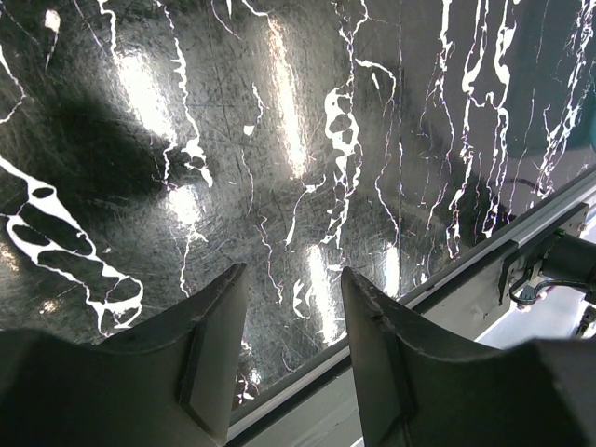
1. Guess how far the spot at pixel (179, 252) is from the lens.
About 8 inches from the camera.
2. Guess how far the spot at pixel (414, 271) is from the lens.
About 13 inches from the camera.
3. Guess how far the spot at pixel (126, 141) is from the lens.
About 6 inches from the camera.
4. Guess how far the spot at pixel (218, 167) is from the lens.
About 7 inches from the camera.
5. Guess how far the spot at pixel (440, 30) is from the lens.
About 9 inches from the camera.
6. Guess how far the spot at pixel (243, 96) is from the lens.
About 7 inches from the camera.
